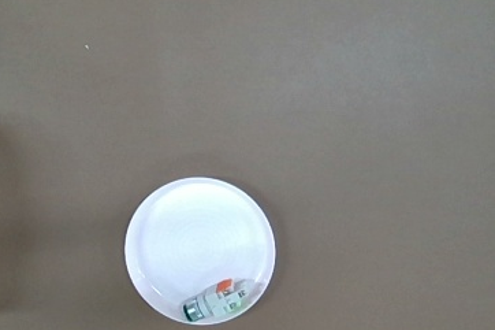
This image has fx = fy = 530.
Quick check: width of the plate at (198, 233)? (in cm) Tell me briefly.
Measured across, the plate at (198, 233) comes to 18 centimetres.
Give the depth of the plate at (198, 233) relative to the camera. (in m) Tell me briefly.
In camera coordinates, the plate at (198, 233) has a depth of 0.65 metres.
